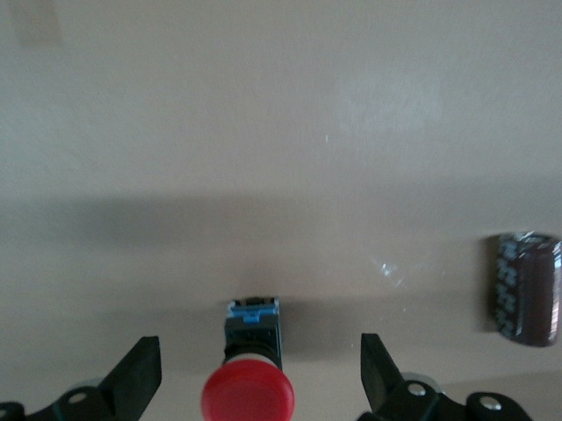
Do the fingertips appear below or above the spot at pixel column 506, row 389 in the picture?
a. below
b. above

b. above

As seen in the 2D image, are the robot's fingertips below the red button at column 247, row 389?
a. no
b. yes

a. no

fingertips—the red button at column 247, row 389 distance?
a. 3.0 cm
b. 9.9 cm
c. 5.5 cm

a. 3.0 cm

